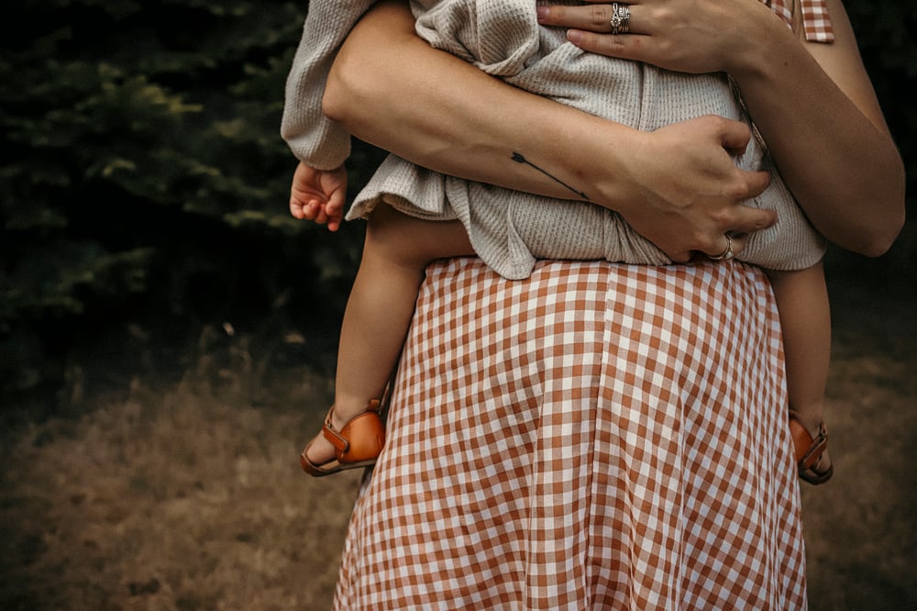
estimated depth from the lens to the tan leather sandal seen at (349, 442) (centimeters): 103.7
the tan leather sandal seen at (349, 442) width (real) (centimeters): 5.7
